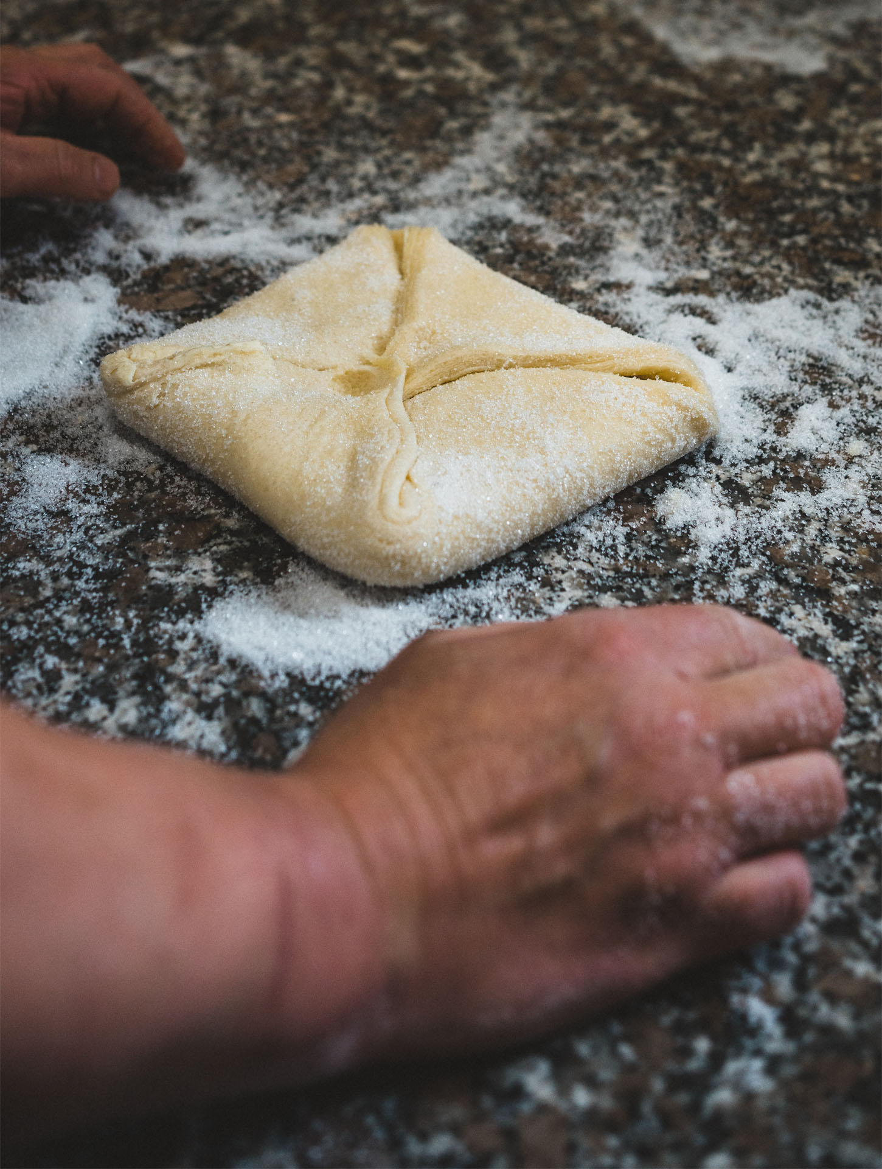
Q: Measure longest side of the folded dough square at (409, 405). Roughly is fine.
A: 195 mm.
